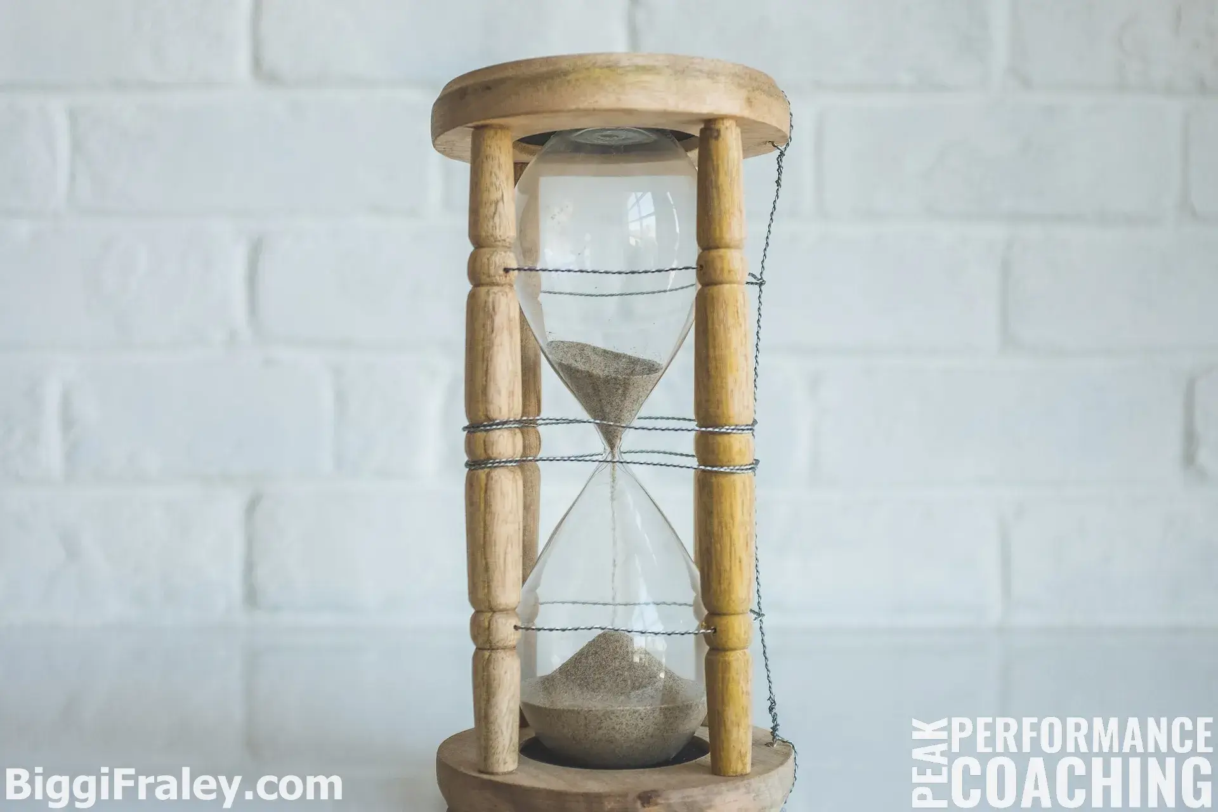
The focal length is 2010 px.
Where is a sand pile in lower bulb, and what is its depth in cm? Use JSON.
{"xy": [613, 705], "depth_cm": 75.1}
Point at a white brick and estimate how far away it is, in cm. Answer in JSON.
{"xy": [998, 424], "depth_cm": 110.2}
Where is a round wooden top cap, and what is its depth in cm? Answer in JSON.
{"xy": [609, 100], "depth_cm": 70.8}
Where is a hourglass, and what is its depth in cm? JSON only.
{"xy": [613, 521], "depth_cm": 76.0}
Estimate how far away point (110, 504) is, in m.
1.118
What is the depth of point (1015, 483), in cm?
110.5
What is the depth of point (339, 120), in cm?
109.6
